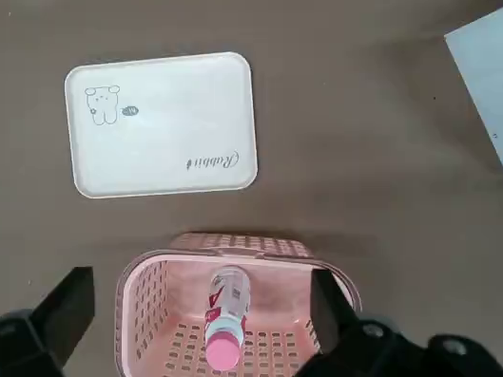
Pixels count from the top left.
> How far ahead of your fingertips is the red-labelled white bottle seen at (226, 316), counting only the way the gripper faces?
10.9 in
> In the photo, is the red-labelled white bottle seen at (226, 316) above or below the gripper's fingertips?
below
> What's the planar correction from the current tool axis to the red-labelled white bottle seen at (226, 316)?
0.3 in to the right, 7.4 in down
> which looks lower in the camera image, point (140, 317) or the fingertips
point (140, 317)
